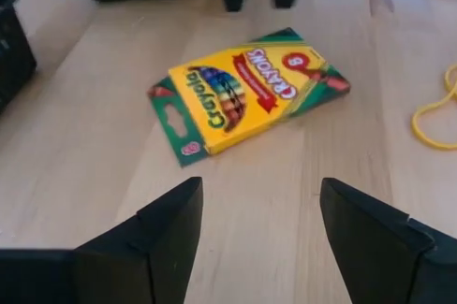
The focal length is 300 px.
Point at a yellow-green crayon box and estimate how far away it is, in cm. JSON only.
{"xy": [244, 84], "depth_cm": 19.3}
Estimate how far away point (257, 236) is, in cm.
14.9
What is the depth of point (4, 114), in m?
0.209
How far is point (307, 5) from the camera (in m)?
0.259
